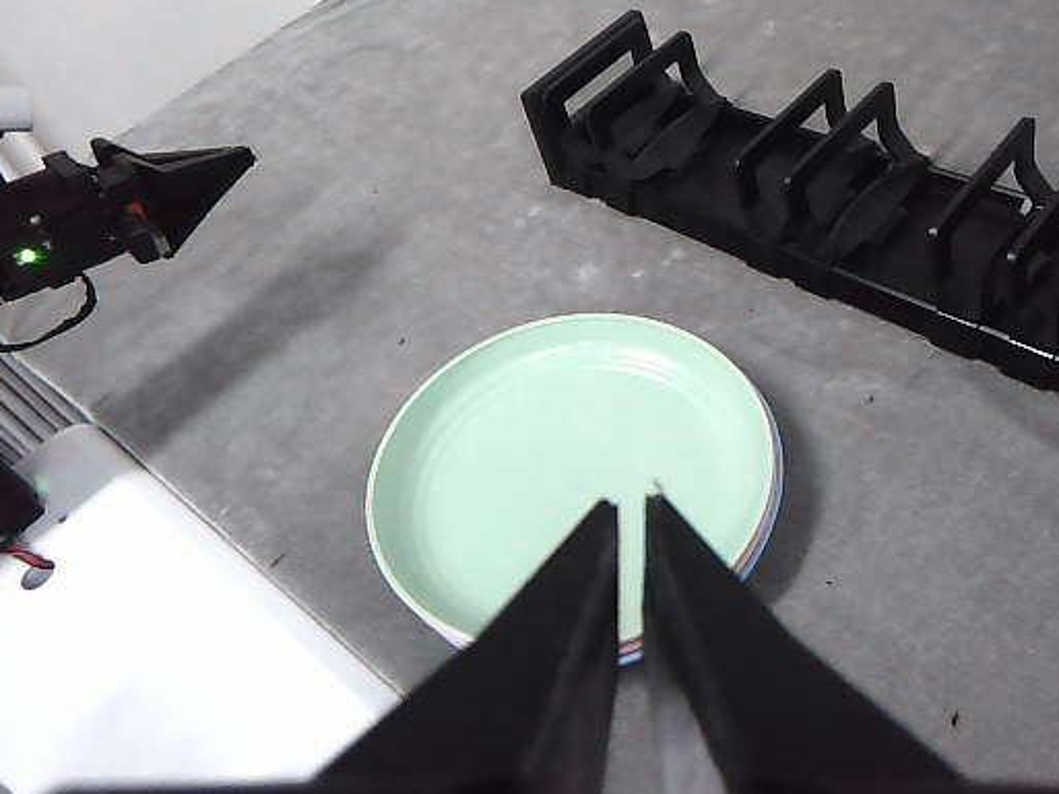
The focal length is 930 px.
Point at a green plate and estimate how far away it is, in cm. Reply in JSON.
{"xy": [531, 456], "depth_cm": 50.2}
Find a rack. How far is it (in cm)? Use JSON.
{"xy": [880, 217], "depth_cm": 56.1}
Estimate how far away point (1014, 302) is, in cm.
45.8
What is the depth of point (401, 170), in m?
0.748
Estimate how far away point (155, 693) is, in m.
0.466
